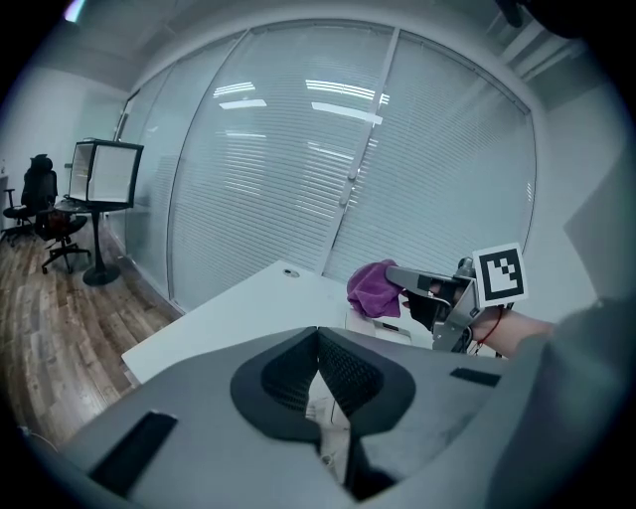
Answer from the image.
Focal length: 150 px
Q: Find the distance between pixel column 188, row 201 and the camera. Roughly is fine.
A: Estimated at 74 centimetres.
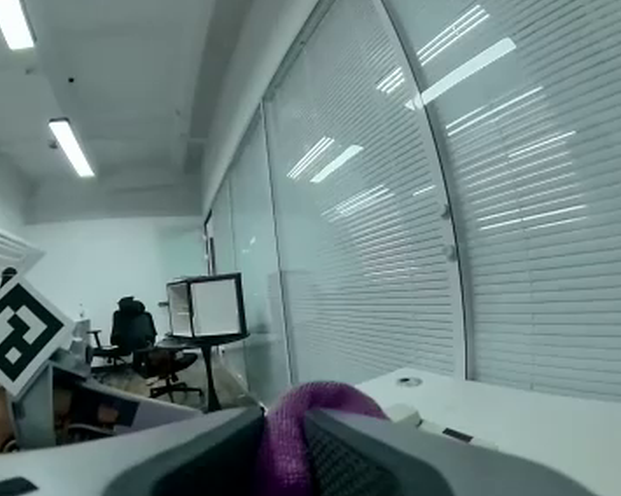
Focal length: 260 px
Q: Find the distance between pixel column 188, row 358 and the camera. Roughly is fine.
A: Estimated at 240 centimetres.
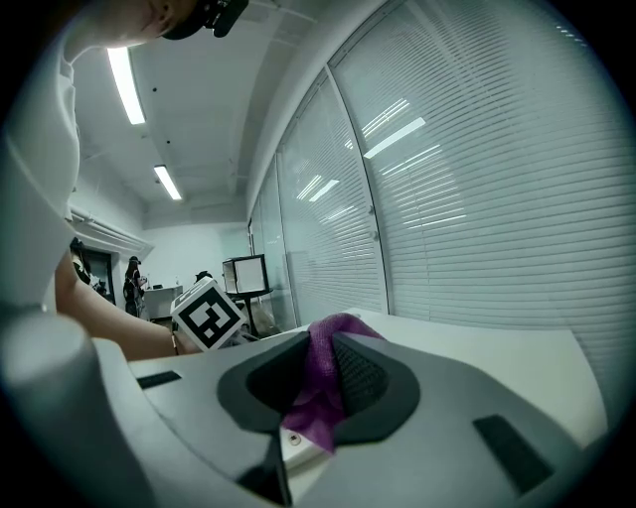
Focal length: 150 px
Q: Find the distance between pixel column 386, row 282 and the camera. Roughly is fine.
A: Estimated at 57 centimetres.
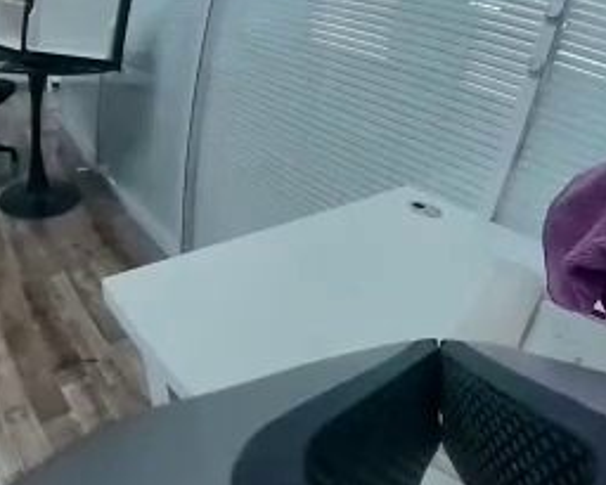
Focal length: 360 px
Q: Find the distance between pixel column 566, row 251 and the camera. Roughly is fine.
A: Estimated at 16 centimetres.
